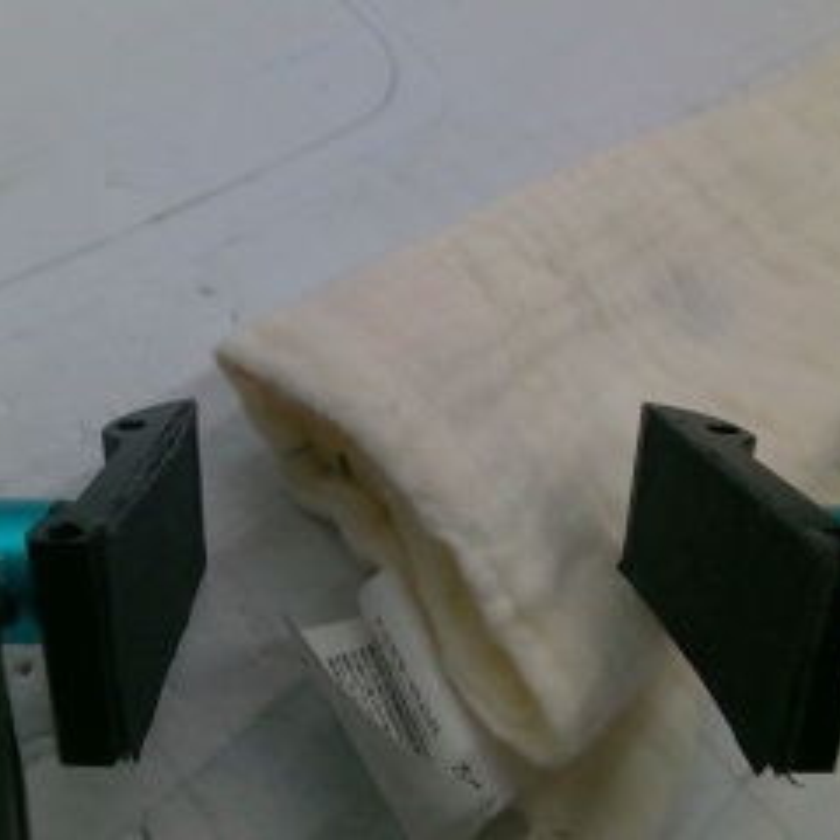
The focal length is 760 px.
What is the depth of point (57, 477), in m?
0.110
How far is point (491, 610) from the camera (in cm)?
8.2
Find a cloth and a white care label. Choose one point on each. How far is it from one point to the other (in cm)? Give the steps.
Cloth: pixel (778, 267), depth ≈ 13.5 cm
White care label: pixel (376, 673), depth ≈ 8.4 cm
Gap in the image plane ≈ 9.2 cm
Depth gap = 13.5 − 8.4 = 5.1 cm
Distance = √(gap in the image plane² + depth gap²) = √(9.2² + 5.1²) = 10.5 cm
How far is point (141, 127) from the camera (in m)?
0.149
